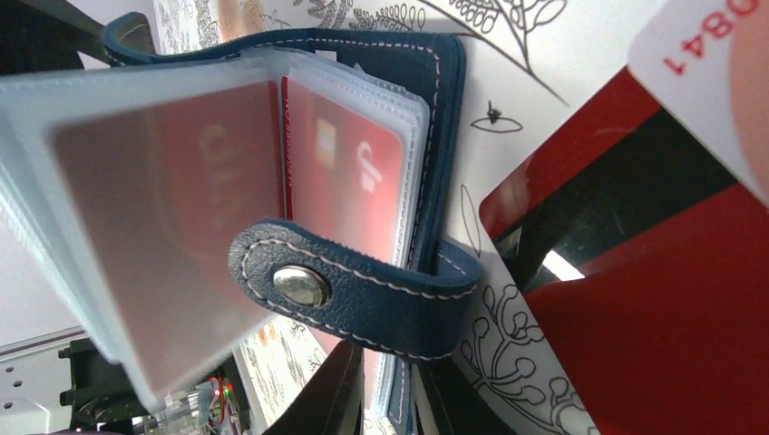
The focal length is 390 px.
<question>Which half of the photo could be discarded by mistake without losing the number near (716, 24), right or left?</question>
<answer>left</answer>
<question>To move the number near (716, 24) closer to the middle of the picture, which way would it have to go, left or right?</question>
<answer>left</answer>
